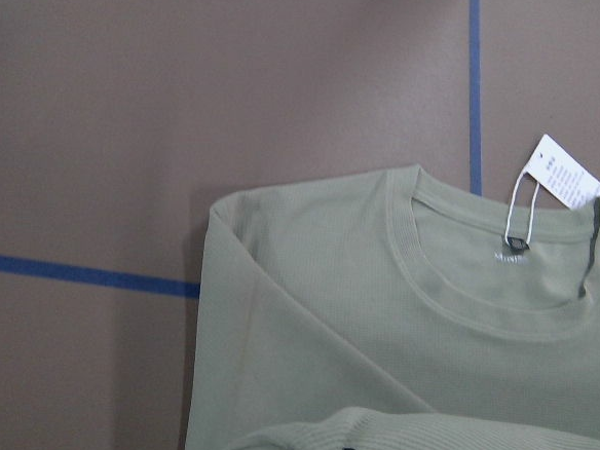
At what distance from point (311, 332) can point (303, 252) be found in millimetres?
55

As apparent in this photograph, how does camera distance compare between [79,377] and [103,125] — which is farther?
[103,125]

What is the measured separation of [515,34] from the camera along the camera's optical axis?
1.409 ft

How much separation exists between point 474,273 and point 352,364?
0.117 m

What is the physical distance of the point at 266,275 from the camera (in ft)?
1.071

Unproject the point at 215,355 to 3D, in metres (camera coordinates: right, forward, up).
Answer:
(-0.054, 0.304, -0.083)

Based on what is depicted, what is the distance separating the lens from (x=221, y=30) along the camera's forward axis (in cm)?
36.7

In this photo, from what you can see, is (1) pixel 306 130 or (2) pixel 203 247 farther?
(1) pixel 306 130

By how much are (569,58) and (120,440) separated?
1.563ft

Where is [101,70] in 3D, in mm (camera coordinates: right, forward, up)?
(-142, 338, 110)

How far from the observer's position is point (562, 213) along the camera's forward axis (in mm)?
392

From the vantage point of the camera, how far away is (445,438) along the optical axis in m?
0.222

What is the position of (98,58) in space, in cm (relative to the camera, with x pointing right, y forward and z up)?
(-14.5, 34.0, 12.0)

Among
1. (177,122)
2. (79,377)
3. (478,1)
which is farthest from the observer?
(478,1)

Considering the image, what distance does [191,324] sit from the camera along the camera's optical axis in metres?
0.309

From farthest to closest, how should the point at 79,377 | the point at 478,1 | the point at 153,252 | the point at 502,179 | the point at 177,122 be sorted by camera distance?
the point at 478,1 → the point at 502,179 → the point at 177,122 → the point at 153,252 → the point at 79,377

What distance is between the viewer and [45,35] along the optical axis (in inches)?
13.21

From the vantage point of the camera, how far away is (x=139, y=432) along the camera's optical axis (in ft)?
0.941

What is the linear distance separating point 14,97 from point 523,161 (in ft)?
1.274

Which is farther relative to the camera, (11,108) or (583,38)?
(583,38)

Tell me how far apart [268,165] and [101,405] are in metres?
0.190

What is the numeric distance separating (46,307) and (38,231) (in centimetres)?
4.9

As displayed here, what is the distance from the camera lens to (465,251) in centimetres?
36.3
